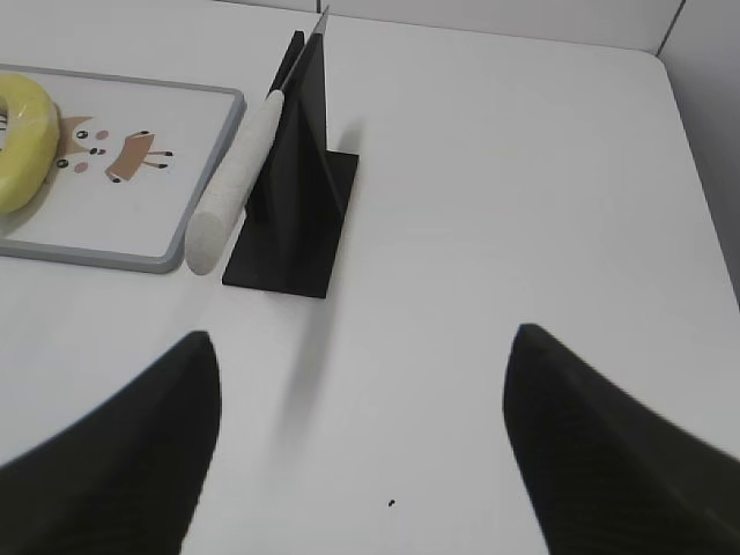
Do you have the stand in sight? Yes
